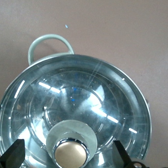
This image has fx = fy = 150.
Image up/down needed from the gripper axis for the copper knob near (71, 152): Down.
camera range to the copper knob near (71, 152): 180 mm.
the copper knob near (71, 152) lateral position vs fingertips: 2 mm to the right.
